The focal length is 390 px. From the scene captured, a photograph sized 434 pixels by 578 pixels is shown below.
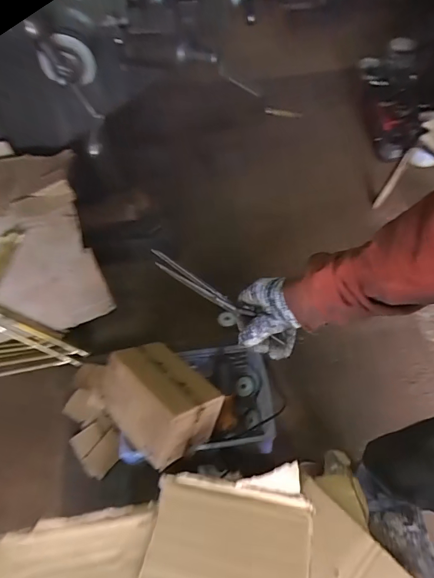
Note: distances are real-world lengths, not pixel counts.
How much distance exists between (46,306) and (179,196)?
96.5cm

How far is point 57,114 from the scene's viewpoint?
1.126 metres

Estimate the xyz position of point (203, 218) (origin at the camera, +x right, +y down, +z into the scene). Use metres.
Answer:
(-0.072, -0.368, 2.034)

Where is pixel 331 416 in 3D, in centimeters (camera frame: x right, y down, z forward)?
(35.3, 39.2, 119.2)

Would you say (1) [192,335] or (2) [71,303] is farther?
(1) [192,335]

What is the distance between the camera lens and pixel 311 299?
472 mm

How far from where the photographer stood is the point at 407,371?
1.242m

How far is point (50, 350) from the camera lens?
1212mm

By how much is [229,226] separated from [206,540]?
1.782 meters

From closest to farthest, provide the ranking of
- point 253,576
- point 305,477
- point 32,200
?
point 253,576 < point 305,477 < point 32,200

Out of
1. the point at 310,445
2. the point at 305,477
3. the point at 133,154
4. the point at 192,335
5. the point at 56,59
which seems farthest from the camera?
the point at 133,154

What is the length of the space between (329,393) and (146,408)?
60.5 cm

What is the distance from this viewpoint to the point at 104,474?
1.092 meters

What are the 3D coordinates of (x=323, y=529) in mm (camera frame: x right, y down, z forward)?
(115, 261, 422)

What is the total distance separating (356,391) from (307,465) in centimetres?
29.6

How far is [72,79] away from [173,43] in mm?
389

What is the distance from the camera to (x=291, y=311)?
0.483m

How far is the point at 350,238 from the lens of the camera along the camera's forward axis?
2.122 m

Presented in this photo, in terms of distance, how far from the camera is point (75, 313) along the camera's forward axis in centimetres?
121.6

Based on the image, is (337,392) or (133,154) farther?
(133,154)

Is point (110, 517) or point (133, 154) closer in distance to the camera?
point (110, 517)

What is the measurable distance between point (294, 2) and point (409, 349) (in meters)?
2.189

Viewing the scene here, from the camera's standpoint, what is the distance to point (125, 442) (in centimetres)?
98.4
